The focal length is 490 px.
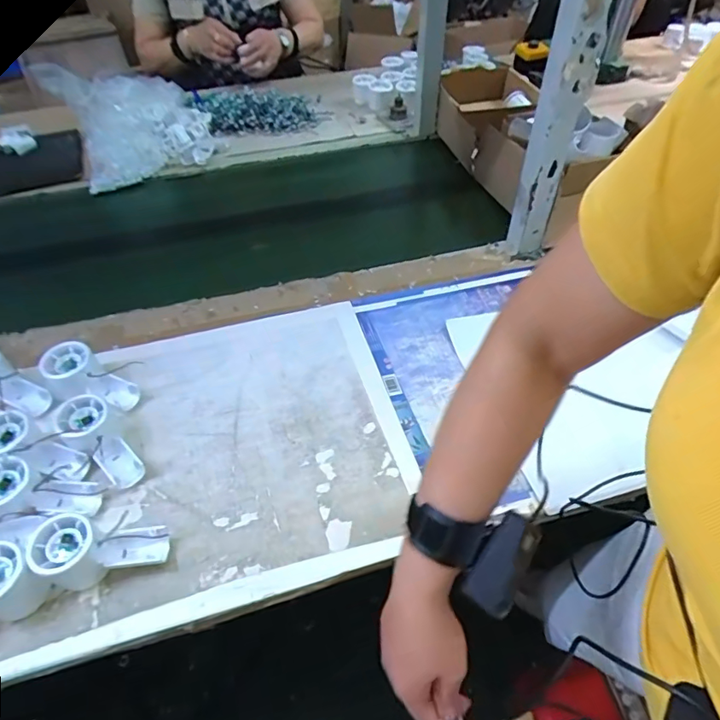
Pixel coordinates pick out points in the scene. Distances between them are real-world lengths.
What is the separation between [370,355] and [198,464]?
0.854 feet

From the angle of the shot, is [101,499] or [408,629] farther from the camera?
[101,499]

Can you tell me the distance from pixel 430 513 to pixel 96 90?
3.659ft

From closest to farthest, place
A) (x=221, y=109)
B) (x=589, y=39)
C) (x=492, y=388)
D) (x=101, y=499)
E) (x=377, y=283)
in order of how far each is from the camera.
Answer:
(x=492, y=388), (x=101, y=499), (x=589, y=39), (x=377, y=283), (x=221, y=109)

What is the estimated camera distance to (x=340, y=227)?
911 millimetres

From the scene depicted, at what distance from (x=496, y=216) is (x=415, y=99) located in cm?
36.4

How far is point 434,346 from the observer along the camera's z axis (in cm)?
68.0

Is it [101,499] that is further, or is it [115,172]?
[115,172]

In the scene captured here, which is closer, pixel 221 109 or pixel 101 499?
pixel 101 499

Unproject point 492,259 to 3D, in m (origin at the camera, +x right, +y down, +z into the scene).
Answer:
(0.214, -0.162, 0.799)

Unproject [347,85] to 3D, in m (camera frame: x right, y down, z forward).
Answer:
(-0.030, -0.666, 1.201)

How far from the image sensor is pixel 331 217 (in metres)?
0.91

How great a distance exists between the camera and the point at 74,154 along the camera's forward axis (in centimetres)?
100.9

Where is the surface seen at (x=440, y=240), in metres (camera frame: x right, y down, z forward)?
(0.159, -0.235, 0.978)

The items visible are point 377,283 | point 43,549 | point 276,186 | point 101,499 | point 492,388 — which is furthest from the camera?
point 276,186

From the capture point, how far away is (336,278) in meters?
0.76

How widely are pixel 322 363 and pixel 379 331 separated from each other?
0.317 feet

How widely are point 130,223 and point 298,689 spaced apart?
3.191 ft

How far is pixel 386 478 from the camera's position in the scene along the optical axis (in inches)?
21.80

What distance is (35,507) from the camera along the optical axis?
509 millimetres

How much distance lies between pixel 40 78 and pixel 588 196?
105.6cm

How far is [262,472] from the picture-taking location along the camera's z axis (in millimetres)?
566

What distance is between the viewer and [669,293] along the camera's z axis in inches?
9.76
